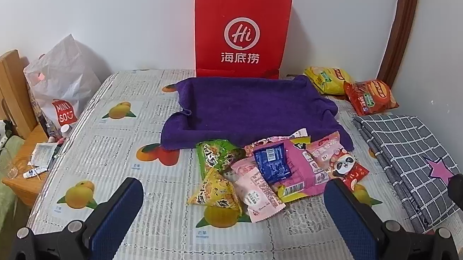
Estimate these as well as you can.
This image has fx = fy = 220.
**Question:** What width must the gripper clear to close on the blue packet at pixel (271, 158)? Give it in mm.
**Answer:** 45

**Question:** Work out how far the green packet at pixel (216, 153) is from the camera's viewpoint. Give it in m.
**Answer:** 0.350

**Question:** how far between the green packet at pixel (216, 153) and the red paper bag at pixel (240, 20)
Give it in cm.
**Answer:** 31.2

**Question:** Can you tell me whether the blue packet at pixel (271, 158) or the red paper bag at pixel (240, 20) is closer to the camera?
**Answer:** blue packet

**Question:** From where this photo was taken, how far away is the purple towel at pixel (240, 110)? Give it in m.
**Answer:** 0.497

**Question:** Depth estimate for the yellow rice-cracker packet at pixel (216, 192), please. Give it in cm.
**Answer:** 28.1

